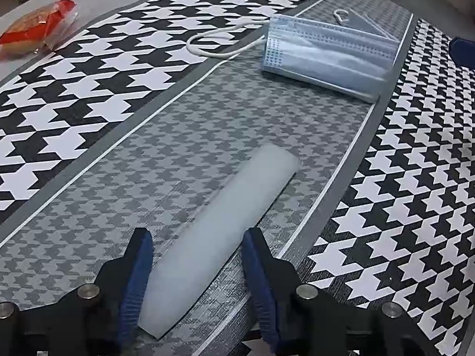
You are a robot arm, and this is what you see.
[request] If a robot misplaced the red snack packet at (38, 30) onto the pale foam strip's location, which direction in the image fixes it, right or left?
[reply] Left
[request] If a flash went off at the camera, which object would its light reach first, the red snack packet at (38, 30) or the pale foam strip?
[reply] The pale foam strip
[request] If we keep only the pixel columns to the left of the pale foam strip's center, is the red snack packet at (38, 30)'s center kept?
[reply] Yes
[request] If the pale foam strip were moved to exactly where the red snack packet at (38, 30) is, would it look bigger in the photo?
[reply] No
[request] Reading the photo row by row from the bottom, which of the red snack packet at (38, 30) or the pale foam strip would you reach first?
[reply] The pale foam strip
